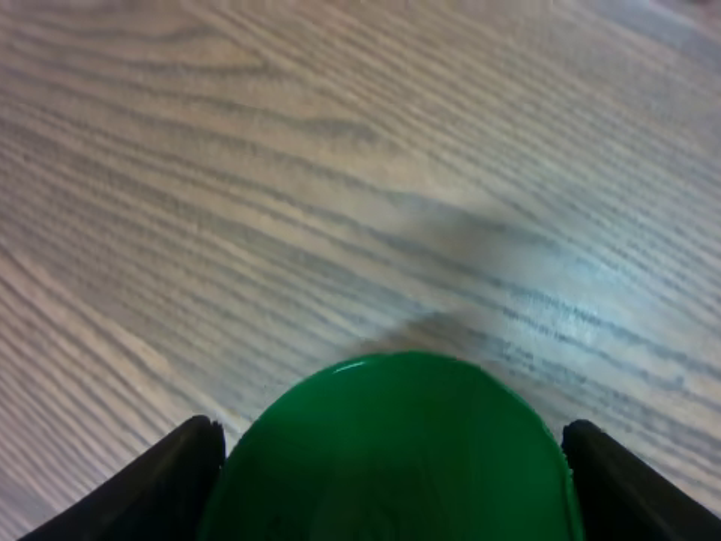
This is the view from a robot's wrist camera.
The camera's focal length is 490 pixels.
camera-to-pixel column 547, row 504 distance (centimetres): 7.7
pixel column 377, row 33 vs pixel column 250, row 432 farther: pixel column 377, row 33
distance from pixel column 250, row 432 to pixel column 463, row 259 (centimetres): 10.7
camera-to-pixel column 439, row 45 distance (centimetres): 18.4
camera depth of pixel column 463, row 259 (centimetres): 17.5
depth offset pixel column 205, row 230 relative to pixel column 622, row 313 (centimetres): 3.5
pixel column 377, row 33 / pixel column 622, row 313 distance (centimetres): 13.9
